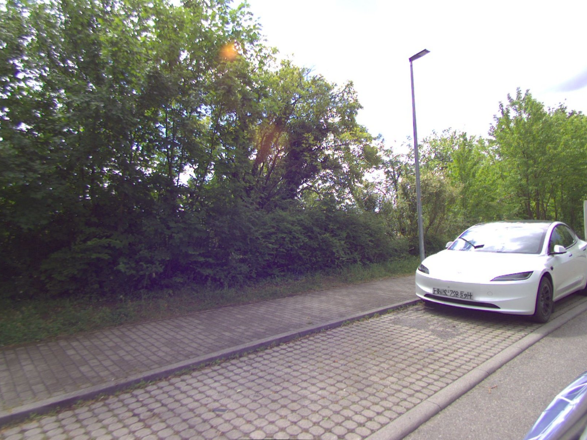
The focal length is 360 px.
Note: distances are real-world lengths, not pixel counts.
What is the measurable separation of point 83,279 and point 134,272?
990 mm

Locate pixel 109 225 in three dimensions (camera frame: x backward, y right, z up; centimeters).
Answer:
(-645, -335, -10)

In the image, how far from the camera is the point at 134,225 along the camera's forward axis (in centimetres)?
667

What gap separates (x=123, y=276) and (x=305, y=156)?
5745 mm

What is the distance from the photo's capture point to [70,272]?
585cm

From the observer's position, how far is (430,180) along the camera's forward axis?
465 inches

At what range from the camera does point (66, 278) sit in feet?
21.0

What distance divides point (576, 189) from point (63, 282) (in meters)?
24.8

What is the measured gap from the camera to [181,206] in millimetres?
7201

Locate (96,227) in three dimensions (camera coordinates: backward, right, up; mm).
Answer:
(-6561, -3644, -135)

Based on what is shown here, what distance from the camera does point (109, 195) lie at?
263 inches

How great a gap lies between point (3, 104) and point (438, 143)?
50138 mm

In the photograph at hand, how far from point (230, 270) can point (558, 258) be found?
5.54 m

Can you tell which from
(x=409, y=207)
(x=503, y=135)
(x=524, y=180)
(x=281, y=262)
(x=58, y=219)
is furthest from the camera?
(x=503, y=135)

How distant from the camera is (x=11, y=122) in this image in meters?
5.77

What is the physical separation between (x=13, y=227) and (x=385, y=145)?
1293 cm

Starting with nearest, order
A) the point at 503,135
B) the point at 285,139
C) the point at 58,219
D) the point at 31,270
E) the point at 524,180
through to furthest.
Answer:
the point at 31,270 → the point at 58,219 → the point at 285,139 → the point at 524,180 → the point at 503,135

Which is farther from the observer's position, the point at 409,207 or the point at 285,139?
the point at 409,207

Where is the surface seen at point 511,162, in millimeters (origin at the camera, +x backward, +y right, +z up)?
(-21716, 12578, 3225)

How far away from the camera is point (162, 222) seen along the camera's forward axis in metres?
6.29

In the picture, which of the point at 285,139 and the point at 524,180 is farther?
the point at 524,180

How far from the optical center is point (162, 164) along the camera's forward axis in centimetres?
708

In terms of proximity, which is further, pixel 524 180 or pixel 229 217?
pixel 524 180
